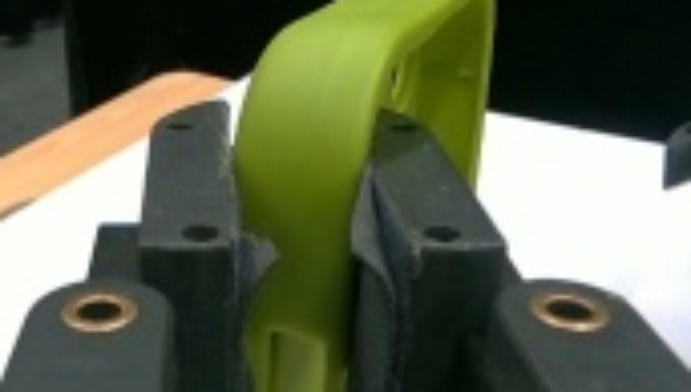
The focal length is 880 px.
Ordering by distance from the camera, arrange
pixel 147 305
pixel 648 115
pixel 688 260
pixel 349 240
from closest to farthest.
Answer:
1. pixel 147 305
2. pixel 349 240
3. pixel 688 260
4. pixel 648 115

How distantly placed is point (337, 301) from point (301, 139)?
1.9cm

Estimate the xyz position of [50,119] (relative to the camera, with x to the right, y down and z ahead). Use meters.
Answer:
(-0.743, -0.193, 2.135)

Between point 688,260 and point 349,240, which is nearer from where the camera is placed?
point 349,240

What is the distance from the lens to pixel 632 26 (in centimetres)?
120.8

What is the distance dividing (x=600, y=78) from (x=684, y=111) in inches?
4.52

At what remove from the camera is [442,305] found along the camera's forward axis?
0.281 feet

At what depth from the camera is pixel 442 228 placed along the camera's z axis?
88 mm

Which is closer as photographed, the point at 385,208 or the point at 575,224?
the point at 385,208

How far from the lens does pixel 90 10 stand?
155.1 centimetres

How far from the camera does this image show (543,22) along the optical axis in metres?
1.270

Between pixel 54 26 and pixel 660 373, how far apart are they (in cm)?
286.9

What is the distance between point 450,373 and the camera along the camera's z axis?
0.290 feet

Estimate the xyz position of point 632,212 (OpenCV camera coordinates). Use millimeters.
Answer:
(160, 10, 524)

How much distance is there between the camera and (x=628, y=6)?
1.199 metres

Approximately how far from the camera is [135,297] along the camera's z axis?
0.078 metres

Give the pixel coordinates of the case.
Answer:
(377, 94)
